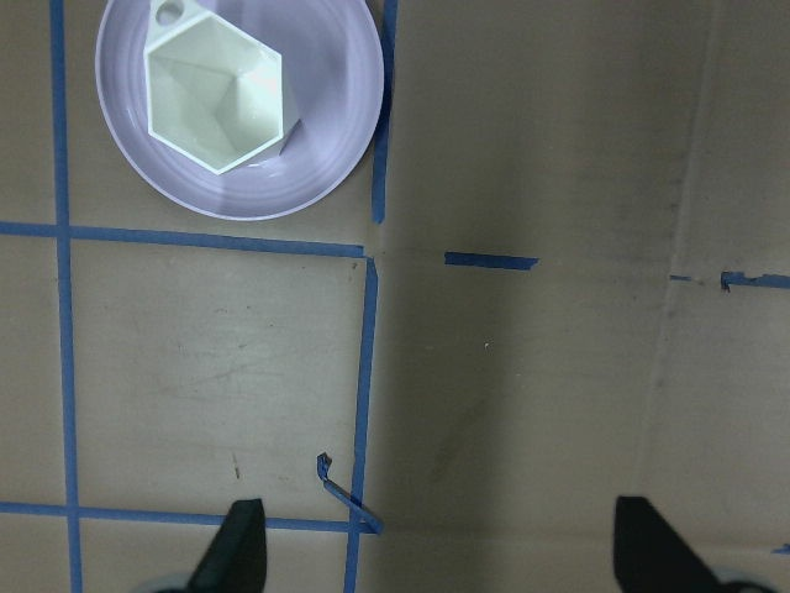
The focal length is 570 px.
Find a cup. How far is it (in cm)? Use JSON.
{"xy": [217, 95], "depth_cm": 41.4}
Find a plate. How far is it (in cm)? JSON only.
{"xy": [332, 135], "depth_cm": 42.1}
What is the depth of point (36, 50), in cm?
41.2
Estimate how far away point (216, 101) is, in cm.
41.6
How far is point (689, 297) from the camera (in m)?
0.46
